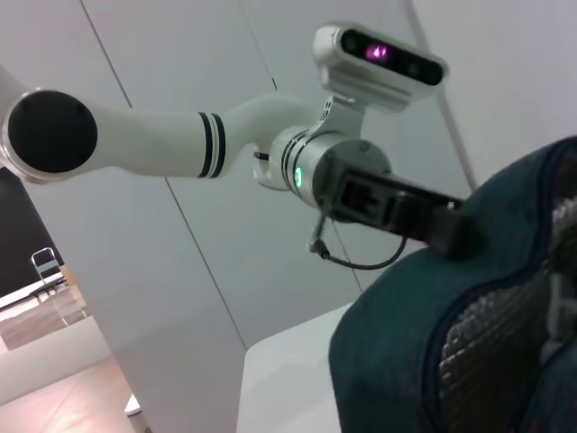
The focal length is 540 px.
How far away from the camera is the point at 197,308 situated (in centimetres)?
163.7

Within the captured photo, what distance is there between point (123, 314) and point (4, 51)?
2.638 ft

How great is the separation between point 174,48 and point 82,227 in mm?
574

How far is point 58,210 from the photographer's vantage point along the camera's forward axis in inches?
62.00

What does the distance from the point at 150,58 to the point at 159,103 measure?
121 millimetres

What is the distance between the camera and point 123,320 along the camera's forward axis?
1634 millimetres

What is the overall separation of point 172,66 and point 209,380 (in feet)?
3.07

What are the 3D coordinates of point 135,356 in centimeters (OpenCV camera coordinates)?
(-48.0, 41.7, 165.7)

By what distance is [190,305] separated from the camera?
1.64 m

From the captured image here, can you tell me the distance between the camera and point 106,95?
152.9 centimetres

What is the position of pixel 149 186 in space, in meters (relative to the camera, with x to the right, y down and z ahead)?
(-0.416, -0.092, 1.561)

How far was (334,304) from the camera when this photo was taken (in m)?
1.63

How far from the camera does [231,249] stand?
1599mm

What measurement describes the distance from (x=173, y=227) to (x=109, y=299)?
0.951 feet

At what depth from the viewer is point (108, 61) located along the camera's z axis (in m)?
1.51

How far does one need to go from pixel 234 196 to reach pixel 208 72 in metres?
0.35

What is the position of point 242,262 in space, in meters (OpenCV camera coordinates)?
(-0.156, 0.132, 1.608)

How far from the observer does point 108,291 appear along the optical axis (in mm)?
1617
